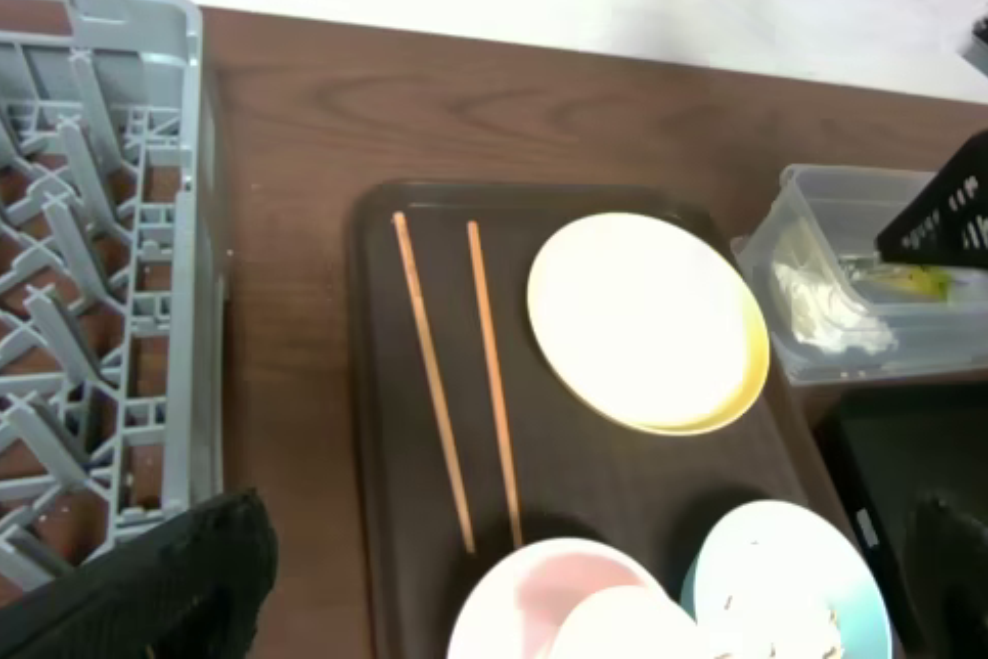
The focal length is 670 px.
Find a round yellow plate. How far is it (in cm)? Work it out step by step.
Pixel: (645, 314)
Edge pixels: (556, 233), (737, 414)
Apparent span = √((737 − 556)² + (414 − 233)²) = 256 px
Actual span ≈ 18.2 cm
Depth = focal length × actual span ÷ apparent span = 670 × 18.2 ÷ 256 = 47.6 cm
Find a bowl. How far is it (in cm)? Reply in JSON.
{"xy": [780, 578], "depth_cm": 40.0}
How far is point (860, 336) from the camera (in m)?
0.481
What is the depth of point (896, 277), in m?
0.494
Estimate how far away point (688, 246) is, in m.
0.519
